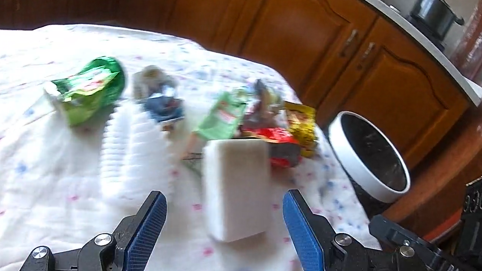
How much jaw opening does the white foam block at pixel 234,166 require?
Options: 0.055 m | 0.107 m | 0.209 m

0.055 m

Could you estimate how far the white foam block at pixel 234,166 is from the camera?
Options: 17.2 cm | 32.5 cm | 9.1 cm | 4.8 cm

17.2 cm

